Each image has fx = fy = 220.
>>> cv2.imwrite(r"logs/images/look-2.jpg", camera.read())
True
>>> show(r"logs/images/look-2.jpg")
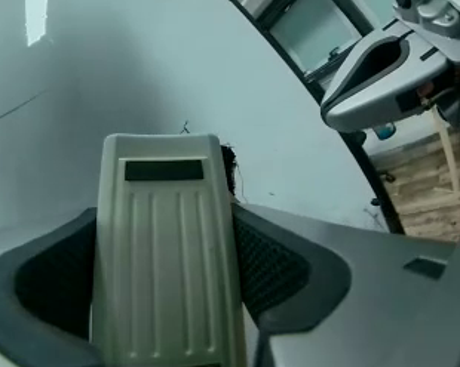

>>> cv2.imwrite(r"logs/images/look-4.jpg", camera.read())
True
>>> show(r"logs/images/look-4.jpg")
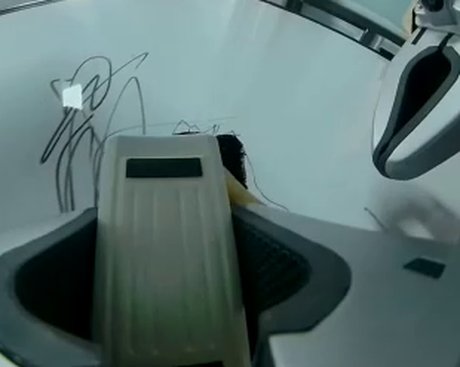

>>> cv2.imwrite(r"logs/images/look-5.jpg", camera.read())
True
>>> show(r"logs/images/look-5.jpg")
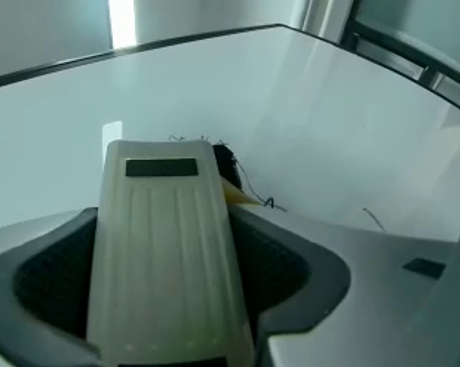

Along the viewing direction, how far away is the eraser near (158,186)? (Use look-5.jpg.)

10.6 cm

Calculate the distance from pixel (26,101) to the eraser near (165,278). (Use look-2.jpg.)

21.8 cm

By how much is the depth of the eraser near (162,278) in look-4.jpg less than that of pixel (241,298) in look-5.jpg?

2.8 cm

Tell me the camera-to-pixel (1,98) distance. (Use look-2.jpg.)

13.5 cm

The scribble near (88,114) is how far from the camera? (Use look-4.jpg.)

14.2 cm

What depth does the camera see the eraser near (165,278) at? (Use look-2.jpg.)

8.1 cm

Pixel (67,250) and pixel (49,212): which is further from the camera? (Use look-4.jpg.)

pixel (49,212)

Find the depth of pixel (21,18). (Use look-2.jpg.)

14.2 cm

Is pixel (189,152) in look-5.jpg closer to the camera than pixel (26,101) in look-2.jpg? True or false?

true

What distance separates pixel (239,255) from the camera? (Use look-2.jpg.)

9.6 cm

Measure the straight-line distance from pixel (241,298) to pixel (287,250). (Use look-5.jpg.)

3.5 cm

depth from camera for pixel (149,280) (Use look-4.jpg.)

7.7 cm

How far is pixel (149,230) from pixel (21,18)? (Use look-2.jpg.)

31.0 cm

